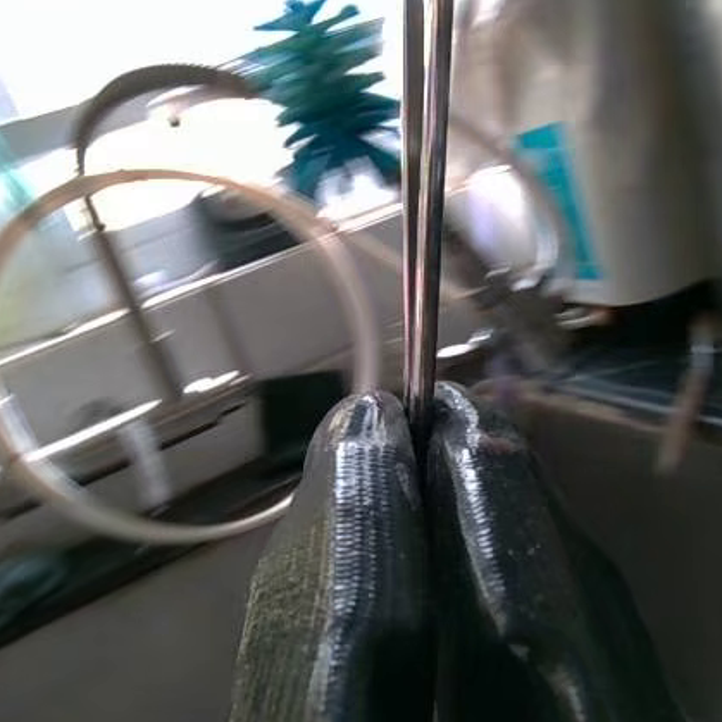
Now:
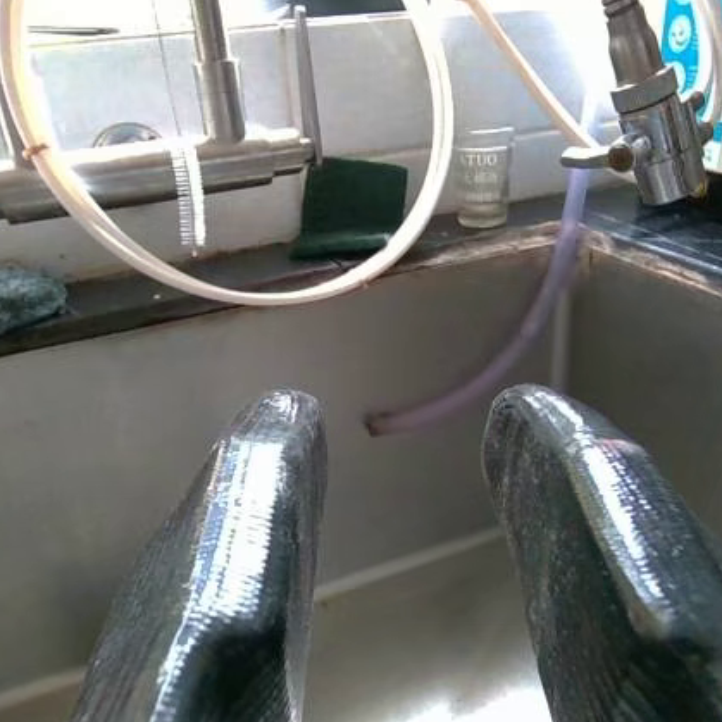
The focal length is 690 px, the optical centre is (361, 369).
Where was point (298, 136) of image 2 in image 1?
[234, 378]
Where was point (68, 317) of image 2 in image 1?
[67, 588]
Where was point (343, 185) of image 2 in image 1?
[288, 401]
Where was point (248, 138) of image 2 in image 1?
[187, 394]
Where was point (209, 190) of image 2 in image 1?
[167, 445]
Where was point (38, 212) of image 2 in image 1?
[26, 504]
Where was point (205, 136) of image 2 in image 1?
[154, 401]
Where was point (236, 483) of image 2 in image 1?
on the gripper
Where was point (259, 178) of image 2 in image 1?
[207, 423]
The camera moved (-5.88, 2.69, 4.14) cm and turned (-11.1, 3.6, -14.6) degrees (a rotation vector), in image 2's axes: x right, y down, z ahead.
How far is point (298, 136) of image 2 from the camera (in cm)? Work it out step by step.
In image 1: (234, 378)
Lens distortion: small
Corrected for the turn = (234, 378) rotated by (11.1, -3.6, 14.6) degrees = (205, 204)
Disparity in x = 205 - 298 = -93 px
Pixels from centre = 205 - 361 = -156 px
Depth = (focal length * move right - pixels from centre * move ahead) / disparity = (690 * (-5.88) - (-156) * 4.14) / (-93) = (-4057.2 - (-645.84)) / (-93) = -3411.36 / (-93) = 36.7 cm
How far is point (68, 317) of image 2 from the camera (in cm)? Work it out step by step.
In image 1: (67, 588)
Lens distortion: small
Corrected for the turn = (67, 588) rotated by (11.1, -3.6, 14.6) degrees = (-5, 368)
Disparity in x = -5 - 68 = -73 px
Pixels from centre = -5 - 361 = -366 px
Depth = (focal length * move right - pixels from centre * move ahead) / disparity = (690 * (-5.88) - (-366) * 4.14) / (-73) = (-4057.2 - (-1515.24)) / (-73) = -2541.96 / (-73) = 34.8 cm
